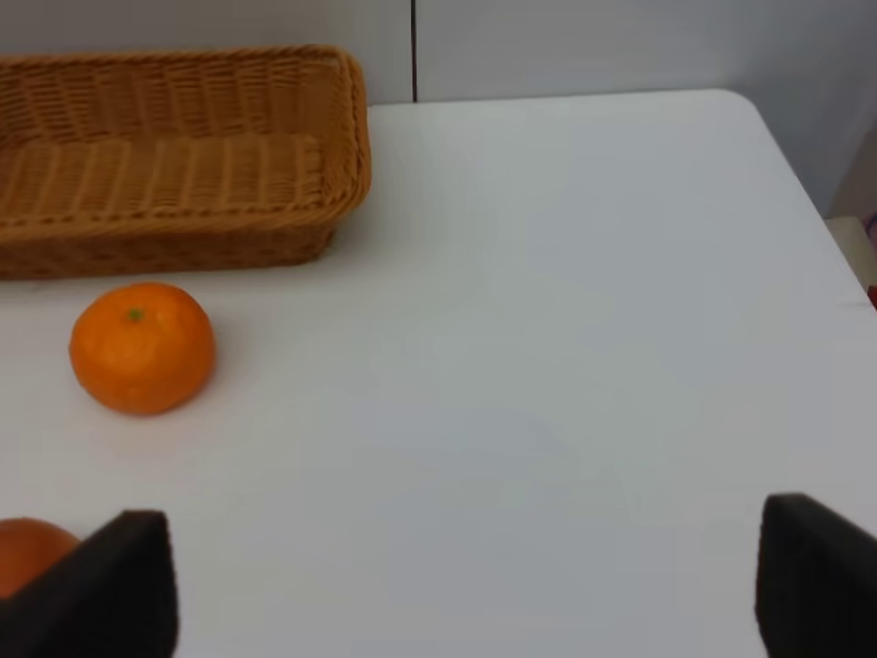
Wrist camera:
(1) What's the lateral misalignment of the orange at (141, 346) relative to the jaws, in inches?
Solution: From here, 5.8 in left.
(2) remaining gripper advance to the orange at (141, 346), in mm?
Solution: About 297 mm, forward only.
